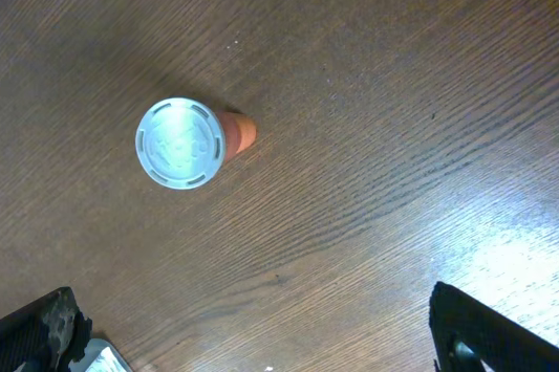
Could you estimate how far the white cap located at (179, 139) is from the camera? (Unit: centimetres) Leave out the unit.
12.7
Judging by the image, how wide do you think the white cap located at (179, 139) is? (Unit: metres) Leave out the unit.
0.035
